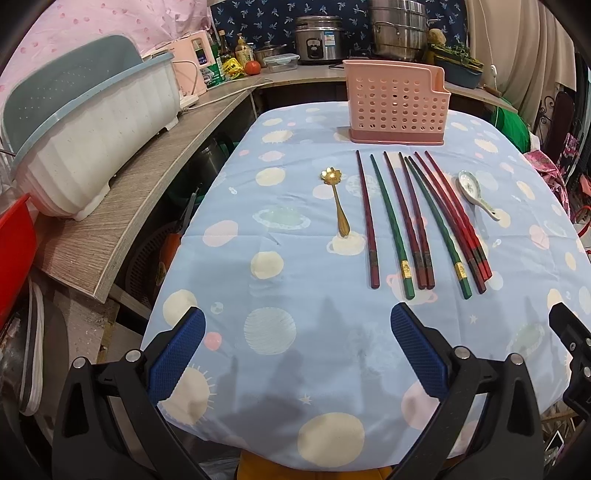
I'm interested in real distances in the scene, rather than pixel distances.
point x=241, y=247 / point x=318, y=195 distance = 11.7 cm
point-to-point distance point x=279, y=74–point x=313, y=415 = 98.7 cm
distant one of point x=279, y=74, point x=279, y=426 = point x=279, y=74
